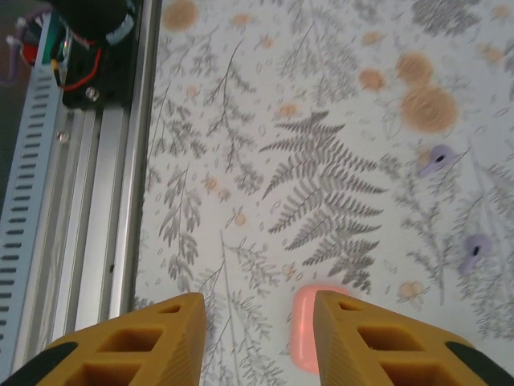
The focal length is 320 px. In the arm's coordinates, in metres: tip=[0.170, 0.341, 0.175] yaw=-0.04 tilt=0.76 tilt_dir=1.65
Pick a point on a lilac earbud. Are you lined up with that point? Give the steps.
Lilac earbud: at (477, 244)
Where the gripper would land if it went straight down: (283, 295)
Error right in the picture ≈ 0.148 m
Error up in the picture ≈ 0.035 m
Picture right, in the arm's axes = (cos(yaw), sin(yaw)) = (cos(-0.04), sin(-0.04)) = (0.999, -0.040)
Picture up, in the arm's axes = (-sin(yaw), cos(yaw)) = (0.040, 0.999)
Move = error right · picture right + error up · picture up = 0.148 · (0.999, -0.040) + 0.035 · (0.040, 0.999) = (0.149, 0.029) m
Goal = tip + move = (0.170, 0.341) + (0.149, 0.029) = (0.319, 0.370) m
Distance to move = √(0.149² + 0.029²) = 0.152 m
Lined up (within 0.02 m)? 0.152 ≥ 0.02, so no
